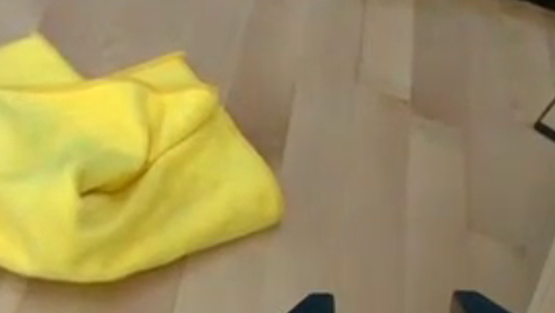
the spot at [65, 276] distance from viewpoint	364 millimetres.
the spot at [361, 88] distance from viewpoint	542 millimetres.
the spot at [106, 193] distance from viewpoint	396 millimetres.
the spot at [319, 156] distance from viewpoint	488 millimetres.
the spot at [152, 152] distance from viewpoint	432 millimetres.
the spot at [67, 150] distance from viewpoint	403 millimetres.
